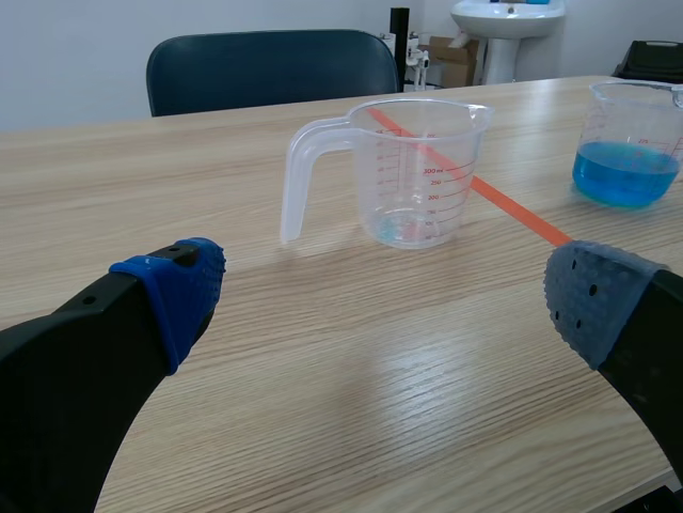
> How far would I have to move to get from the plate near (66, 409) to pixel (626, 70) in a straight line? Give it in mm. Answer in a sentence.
I can't spot any plate.
